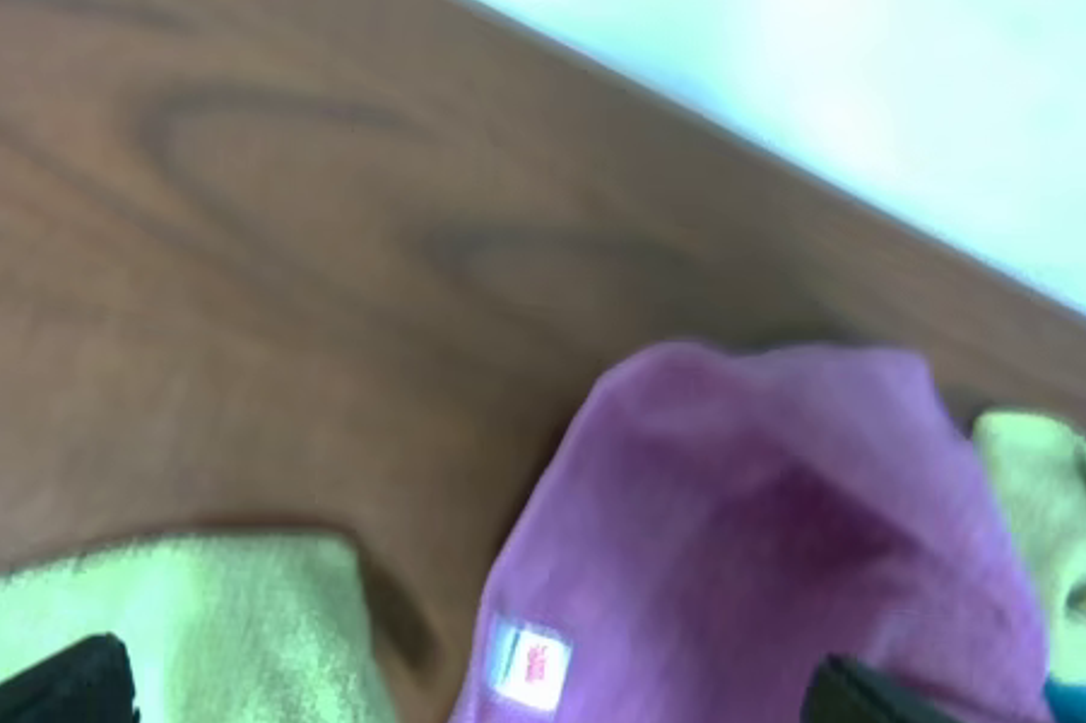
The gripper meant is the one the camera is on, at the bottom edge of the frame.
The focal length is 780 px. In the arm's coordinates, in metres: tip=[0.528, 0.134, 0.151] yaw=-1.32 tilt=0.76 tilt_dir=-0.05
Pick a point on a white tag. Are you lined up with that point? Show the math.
White tag: pixel (530, 671)
Going straight down, the gripper lands at: (332, 676)
Offset right in the image ≈ 0.058 m
Offset up in the image ≈ 0.002 m
Image right, in the arm's axes = (cos(yaw), sin(yaw)) = (cos(-1.32), sin(-1.32)) = (0.248, -0.969)
Image up, in the arm's axes = (-sin(yaw), cos(yaw)) = (0.969, 0.248)
Move = offset right × image right + offset up × image up = 0.058 × (0.248, -0.969) + 0.002 × (0.969, 0.248) = (0.016, -0.056) m
Goal = tip + move = (0.528, 0.134) + (0.016, -0.056) = (0.544, 0.078) m
Length of the move = √(0.016² + (-0.056)²) = 0.058 m
Lined up (within 0.02 m)? 0.058 ≥ 0.02, so no
